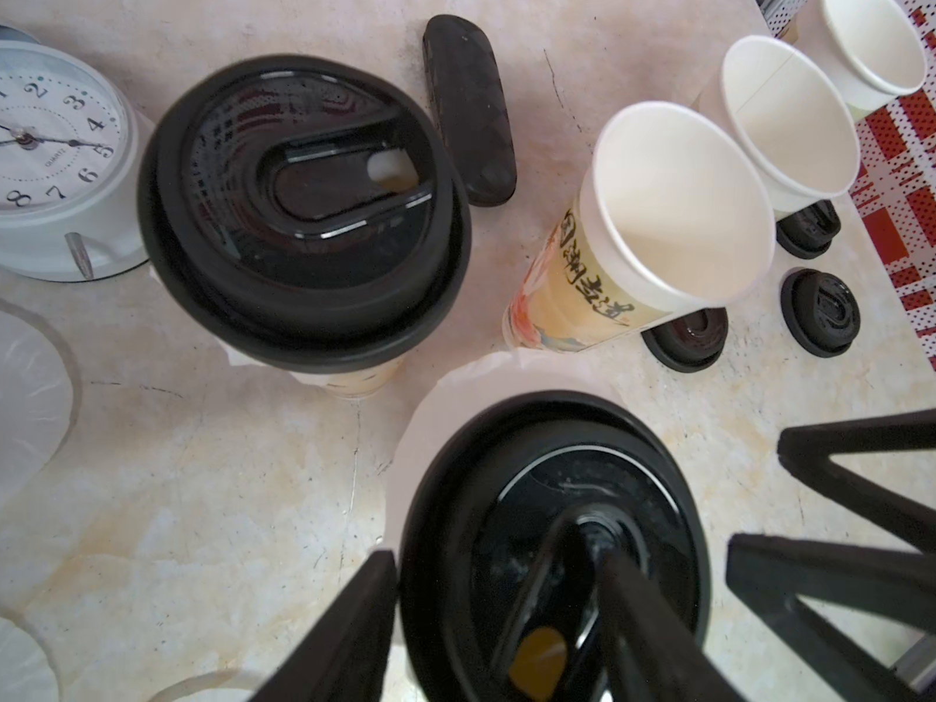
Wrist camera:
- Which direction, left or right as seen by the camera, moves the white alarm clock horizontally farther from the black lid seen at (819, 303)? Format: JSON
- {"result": "left"}
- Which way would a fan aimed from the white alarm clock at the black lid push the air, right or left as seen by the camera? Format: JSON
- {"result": "right"}
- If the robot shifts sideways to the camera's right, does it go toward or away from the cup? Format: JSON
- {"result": "toward"}
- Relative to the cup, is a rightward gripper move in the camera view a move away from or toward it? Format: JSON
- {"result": "toward"}
